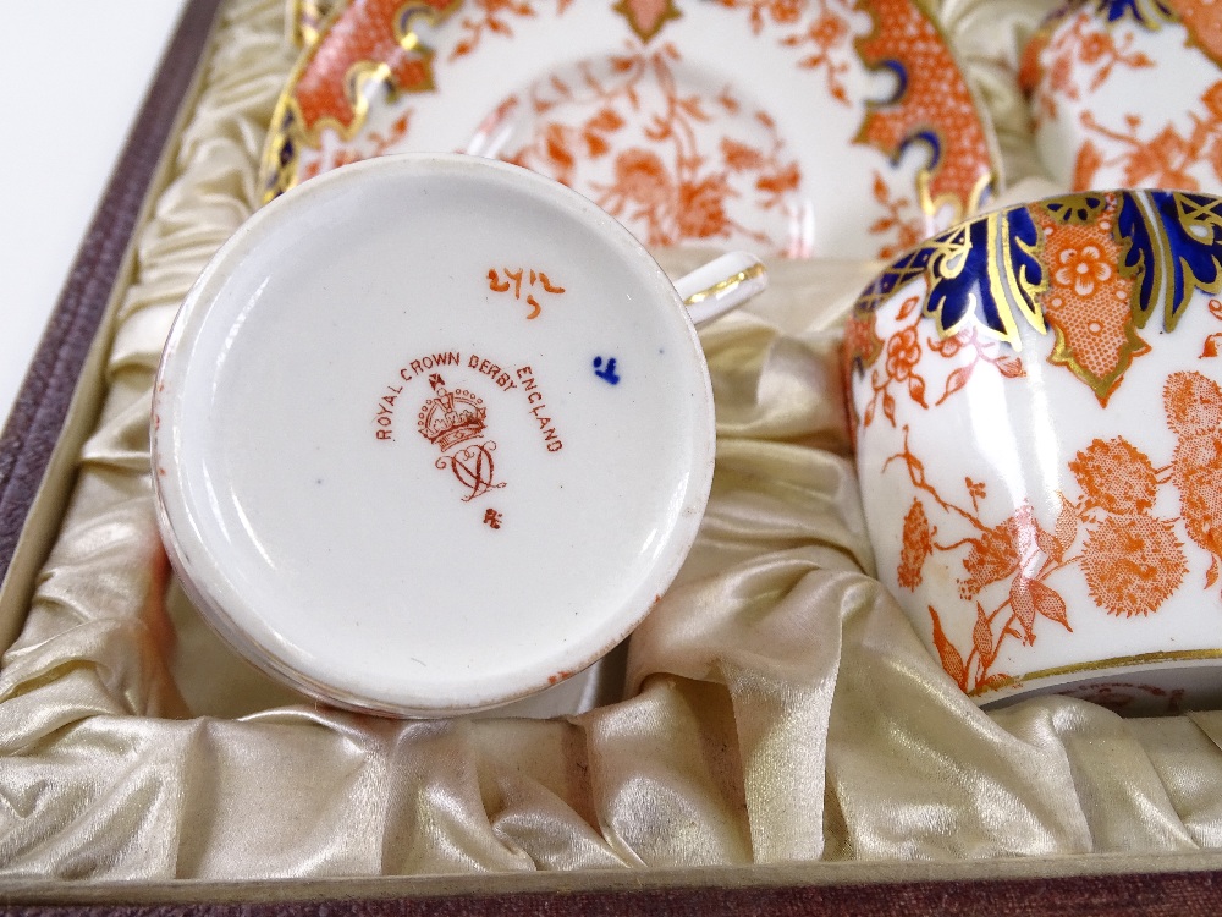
The width across the white porcelain teacup at (431, 434) works out to 0.054 metres.
Taking depth into account, the teacup handle at (721, 286) and the white porcelain teacup at (431, 434) are 0.037 metres apart.
Looking through the camera, the teacup handle is about 0.169 metres away.
